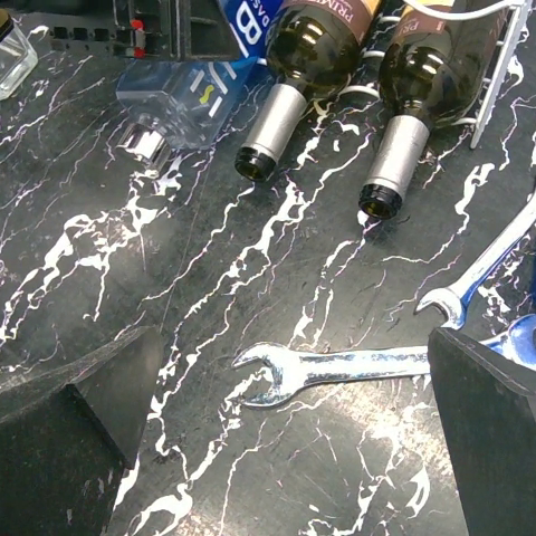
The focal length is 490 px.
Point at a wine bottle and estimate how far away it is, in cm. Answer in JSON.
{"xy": [439, 55], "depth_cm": 33.0}
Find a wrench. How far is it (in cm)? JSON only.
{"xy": [448, 298], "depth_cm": 33.4}
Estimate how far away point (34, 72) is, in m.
0.45
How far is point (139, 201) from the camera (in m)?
0.39
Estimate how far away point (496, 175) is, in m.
0.37
